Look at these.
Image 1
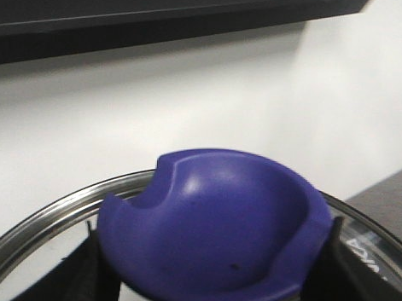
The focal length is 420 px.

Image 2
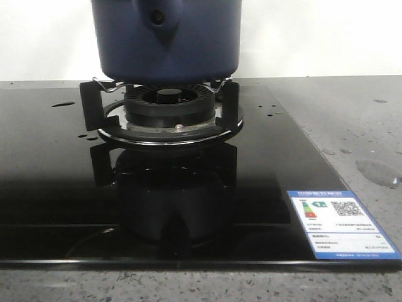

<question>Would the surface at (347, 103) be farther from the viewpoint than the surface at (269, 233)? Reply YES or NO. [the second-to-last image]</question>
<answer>YES.</answer>
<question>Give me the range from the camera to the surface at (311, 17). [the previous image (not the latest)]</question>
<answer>About 37.5 centimetres.</answer>
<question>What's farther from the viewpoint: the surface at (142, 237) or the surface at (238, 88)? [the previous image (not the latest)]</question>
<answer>The surface at (238, 88).</answer>
